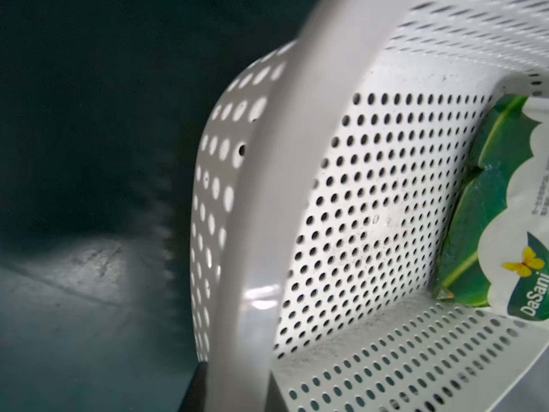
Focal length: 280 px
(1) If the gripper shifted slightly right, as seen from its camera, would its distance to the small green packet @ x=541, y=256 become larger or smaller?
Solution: smaller
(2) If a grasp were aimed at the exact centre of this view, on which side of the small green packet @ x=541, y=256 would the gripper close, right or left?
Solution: left
